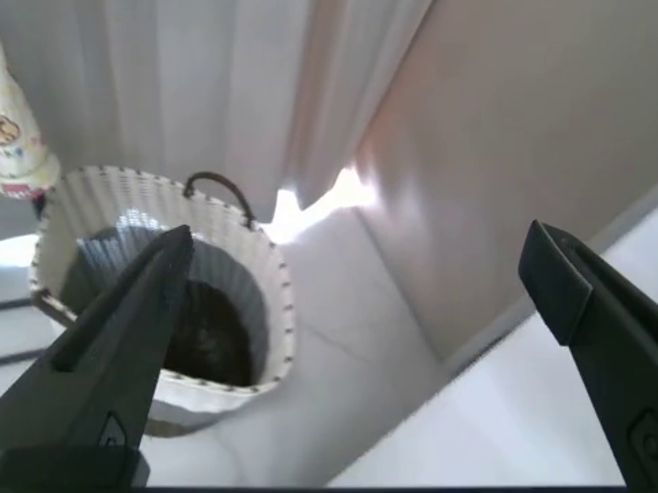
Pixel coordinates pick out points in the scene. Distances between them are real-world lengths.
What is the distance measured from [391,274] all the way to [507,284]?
435mm

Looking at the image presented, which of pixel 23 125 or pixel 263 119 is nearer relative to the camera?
pixel 23 125

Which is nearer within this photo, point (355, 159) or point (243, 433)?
point (243, 433)

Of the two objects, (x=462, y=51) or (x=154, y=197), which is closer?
(x=154, y=197)

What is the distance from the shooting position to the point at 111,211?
0.86 meters

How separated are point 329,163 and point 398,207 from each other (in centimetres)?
27.6

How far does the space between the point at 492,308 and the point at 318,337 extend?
1.468 ft

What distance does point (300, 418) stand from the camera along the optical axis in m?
1.06

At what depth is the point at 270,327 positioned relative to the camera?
32.19 inches

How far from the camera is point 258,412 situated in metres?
1.03

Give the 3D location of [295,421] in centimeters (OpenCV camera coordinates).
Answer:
(-7.9, 41.4, 105.1)

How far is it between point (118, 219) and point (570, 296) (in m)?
0.87

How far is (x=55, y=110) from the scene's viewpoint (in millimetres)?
893

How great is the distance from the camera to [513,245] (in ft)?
3.29

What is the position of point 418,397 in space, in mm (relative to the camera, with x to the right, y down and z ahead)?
(239, 401, 1179)

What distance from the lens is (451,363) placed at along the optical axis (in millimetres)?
1194

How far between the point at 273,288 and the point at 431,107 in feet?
2.41

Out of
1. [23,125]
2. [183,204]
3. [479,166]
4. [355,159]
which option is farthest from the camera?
[355,159]

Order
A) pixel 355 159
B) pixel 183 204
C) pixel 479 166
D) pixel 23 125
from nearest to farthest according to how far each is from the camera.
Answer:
pixel 23 125 → pixel 183 204 → pixel 479 166 → pixel 355 159

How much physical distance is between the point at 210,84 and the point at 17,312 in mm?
692

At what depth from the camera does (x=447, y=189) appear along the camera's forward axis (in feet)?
3.87

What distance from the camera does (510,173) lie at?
100.1cm

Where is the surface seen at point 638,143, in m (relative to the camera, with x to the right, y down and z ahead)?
(0.534, -0.179, 0.762)
